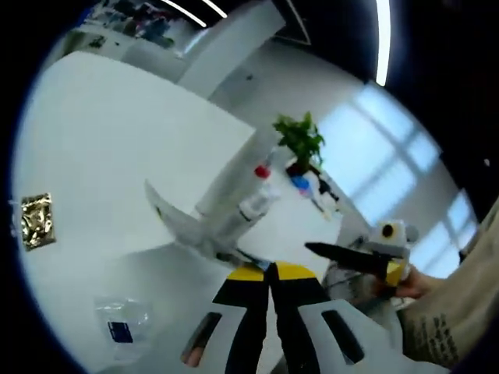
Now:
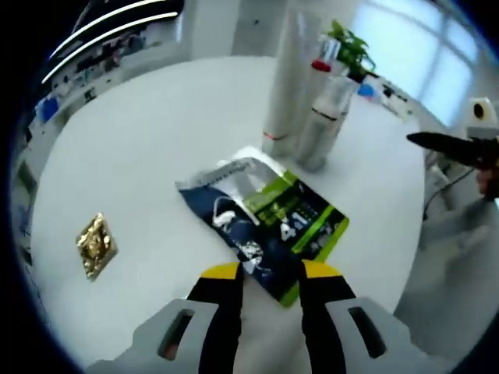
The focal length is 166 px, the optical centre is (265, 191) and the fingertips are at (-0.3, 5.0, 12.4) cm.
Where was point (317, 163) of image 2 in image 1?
[229, 240]
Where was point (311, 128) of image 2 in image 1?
[231, 219]
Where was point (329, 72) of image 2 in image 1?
[266, 179]
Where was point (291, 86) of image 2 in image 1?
[231, 183]
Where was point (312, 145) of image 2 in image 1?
[226, 230]
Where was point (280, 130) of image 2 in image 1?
[208, 210]
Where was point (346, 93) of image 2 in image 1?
[266, 203]
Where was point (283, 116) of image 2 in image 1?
[214, 202]
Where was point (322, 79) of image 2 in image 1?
[257, 183]
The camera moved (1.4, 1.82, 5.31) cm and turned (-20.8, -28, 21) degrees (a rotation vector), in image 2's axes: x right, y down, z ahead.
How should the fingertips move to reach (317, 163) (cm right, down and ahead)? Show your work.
Same point in image 1: (229, 240)
Lens distortion: too large to triangulate
Estimated depth ~ 19.5 cm
Right of the camera ~ 6.4 cm
Down from the camera ~ -3.5 cm
From the fingertips = (right, down, depth) - fingertips = (6.4, -3.5, 19.5) - (-0.3, 5.0, 12.4) = (6.7, -8.5, 7.1) cm
Between the fingers? no
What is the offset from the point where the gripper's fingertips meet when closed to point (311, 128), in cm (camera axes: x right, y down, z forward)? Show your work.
Same point in image 1: (231, 219)
Lens distortion: too large to triangulate
Estimated depth ~ 16.3 cm
Right of the camera ~ 4.9 cm
Down from the camera ~ -6.7 cm
From the fingertips = (right, down, depth) - fingertips = (4.9, -6.7, 16.3) - (-0.3, 5.0, 12.4) = (5.2, -11.7, 3.9) cm
Between the fingers? no
